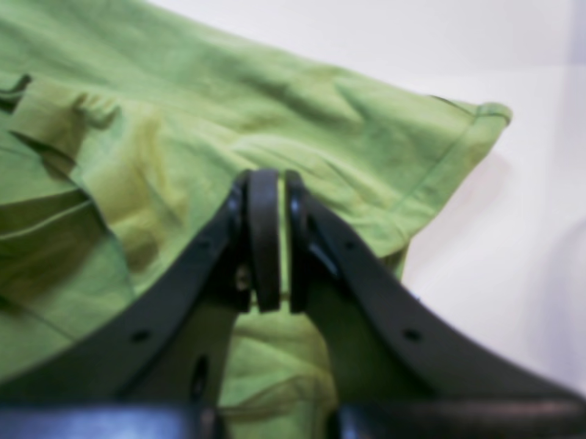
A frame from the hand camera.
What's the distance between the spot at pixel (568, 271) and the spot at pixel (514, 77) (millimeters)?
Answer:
110 millimetres
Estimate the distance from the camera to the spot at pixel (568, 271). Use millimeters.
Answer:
178 millimetres
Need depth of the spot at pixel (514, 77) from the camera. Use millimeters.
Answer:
194 millimetres
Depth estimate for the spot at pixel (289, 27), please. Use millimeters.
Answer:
178 millimetres
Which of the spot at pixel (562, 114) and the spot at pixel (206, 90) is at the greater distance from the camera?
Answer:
the spot at pixel (562, 114)
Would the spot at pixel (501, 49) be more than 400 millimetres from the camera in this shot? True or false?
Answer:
false
